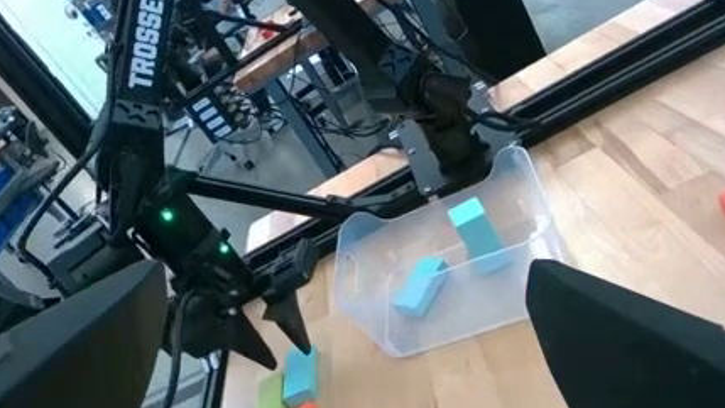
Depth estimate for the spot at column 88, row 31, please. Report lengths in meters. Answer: 4.580 m
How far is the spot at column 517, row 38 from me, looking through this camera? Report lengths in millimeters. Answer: 2447 mm
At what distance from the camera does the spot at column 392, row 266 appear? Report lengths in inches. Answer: 23.4 in
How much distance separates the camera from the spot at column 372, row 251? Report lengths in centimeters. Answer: 57.2 cm
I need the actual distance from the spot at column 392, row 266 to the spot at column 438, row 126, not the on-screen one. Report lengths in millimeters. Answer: 164 mm
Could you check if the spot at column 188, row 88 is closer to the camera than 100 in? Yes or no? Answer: yes
